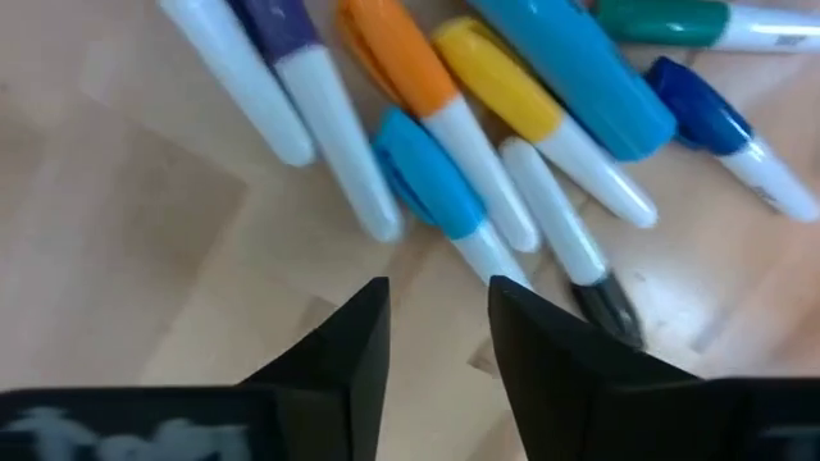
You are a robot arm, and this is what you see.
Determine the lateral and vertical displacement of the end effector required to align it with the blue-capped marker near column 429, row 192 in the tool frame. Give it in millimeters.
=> left 5 millimeters / up 26 millimeters
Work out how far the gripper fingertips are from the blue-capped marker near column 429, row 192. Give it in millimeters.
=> 29 millimeters
